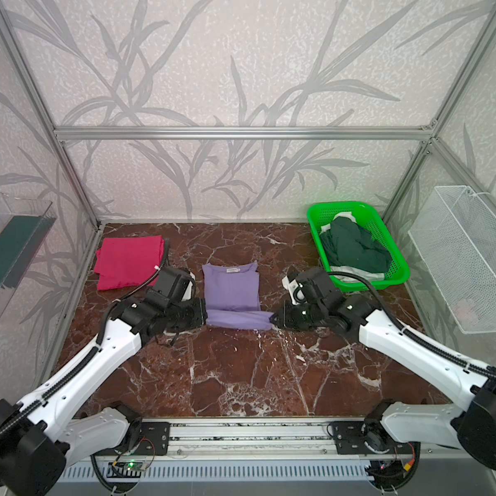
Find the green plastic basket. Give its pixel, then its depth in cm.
(399, 274), 100.2 cm
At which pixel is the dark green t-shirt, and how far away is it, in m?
(346, 240), 1.024 m
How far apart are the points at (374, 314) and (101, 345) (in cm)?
47.6
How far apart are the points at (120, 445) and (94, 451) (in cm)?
15.2
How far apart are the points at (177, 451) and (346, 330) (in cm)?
50.8
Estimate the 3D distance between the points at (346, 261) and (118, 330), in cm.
78.9
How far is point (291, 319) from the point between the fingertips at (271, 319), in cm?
10.3
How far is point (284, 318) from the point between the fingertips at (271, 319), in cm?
10.9
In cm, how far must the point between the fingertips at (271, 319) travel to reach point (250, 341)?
15.1
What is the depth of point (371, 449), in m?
0.725
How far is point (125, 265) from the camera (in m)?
1.071
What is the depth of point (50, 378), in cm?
44.0
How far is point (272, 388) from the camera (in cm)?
83.1
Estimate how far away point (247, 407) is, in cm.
80.3
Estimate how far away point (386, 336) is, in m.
0.517
